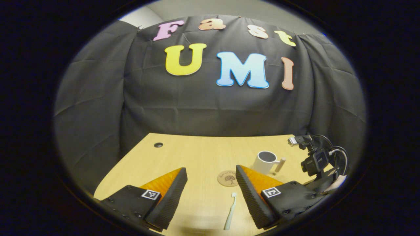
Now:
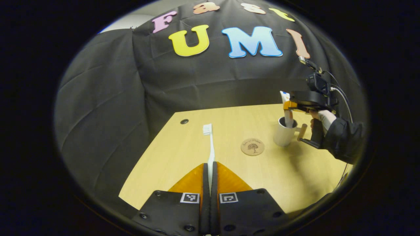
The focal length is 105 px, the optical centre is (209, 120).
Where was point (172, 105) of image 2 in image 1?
[148, 124]
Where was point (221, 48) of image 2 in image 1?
[211, 73]
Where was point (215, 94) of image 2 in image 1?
[193, 121]
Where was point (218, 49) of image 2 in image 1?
[208, 74]
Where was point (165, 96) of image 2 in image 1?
[144, 113]
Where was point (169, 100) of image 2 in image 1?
[146, 118]
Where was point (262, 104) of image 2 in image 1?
[239, 136]
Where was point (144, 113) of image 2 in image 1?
[121, 125]
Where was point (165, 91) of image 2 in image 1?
[146, 108]
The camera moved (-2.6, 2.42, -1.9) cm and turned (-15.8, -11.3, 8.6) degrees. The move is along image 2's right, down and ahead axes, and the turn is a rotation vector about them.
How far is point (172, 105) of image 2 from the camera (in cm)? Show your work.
Match in image 1: (148, 124)
Lens distortion: too large to triangulate
Depth ≈ 90.7 cm
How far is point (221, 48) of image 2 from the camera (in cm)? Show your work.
Match in image 1: (211, 73)
Lens distortion: too large to triangulate
Depth ≈ 61.2 cm
